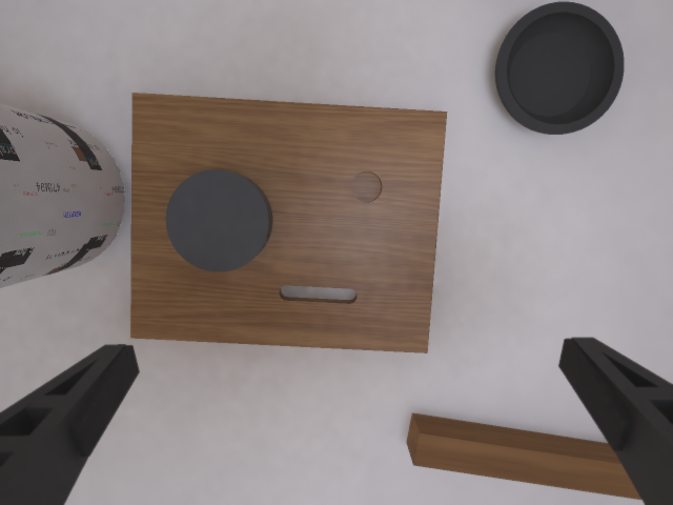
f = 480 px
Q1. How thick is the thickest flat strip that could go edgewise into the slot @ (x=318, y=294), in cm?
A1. approx. 0.8 cm

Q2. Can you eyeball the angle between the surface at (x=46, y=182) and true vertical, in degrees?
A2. approx. 0 degrees

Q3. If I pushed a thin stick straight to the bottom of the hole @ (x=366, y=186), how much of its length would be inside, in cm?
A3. approx. 0.5 cm

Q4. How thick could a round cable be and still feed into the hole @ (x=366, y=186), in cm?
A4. approx. 1.5 cm

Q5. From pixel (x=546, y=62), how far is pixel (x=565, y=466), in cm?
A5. approx. 19.9 cm

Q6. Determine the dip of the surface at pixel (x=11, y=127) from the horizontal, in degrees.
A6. approx. 90 degrees

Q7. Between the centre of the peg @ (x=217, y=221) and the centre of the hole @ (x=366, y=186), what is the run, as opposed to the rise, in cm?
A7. approx. 7.1 cm

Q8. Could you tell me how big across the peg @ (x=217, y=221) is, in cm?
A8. approx. 4.7 cm

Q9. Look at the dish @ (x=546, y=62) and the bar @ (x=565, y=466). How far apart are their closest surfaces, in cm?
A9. approx. 15.2 cm

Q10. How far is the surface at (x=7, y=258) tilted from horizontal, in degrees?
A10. approx. 90 degrees

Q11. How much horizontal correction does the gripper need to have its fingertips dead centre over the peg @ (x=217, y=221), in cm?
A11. approx. 6.0 cm

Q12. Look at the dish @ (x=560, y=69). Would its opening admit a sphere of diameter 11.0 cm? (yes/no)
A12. no

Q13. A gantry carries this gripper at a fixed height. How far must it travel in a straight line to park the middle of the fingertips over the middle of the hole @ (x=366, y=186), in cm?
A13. approx. 4.3 cm

